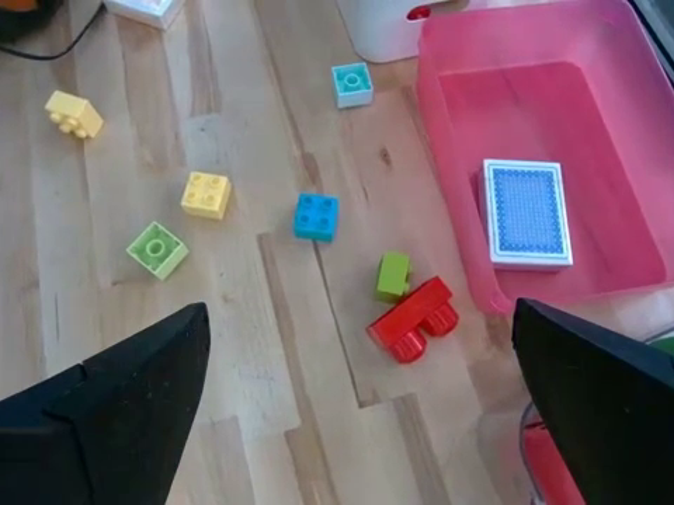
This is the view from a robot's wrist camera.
Checking: how far is the small olive-green block near [393, 274] from the red two-knob block near [413, 321]?
A) 11 cm
B) 4 cm
C) 7 cm
B
Checking: how far is the pink tray near [584, 167] from the surface at [86, 466]?
A) 29 cm
B) 105 cm
C) 44 cm
D) 68 cm
C
Checking: how far is the pale wooden plank tabletop near [49, 267] from the blue four-stud block near [316, 218]?
A) 22 cm
B) 40 cm
A
